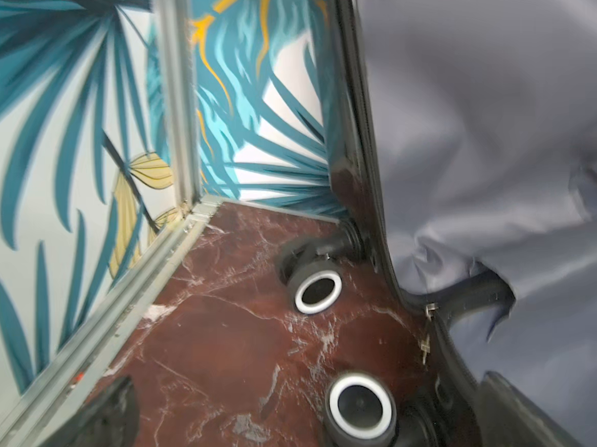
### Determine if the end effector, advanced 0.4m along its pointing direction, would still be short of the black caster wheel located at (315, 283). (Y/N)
N

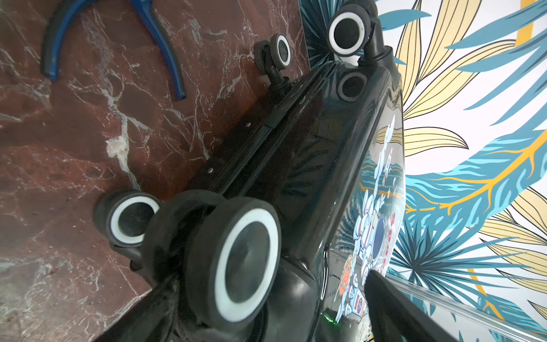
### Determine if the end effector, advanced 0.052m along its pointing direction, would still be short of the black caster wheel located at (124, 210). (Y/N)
Y

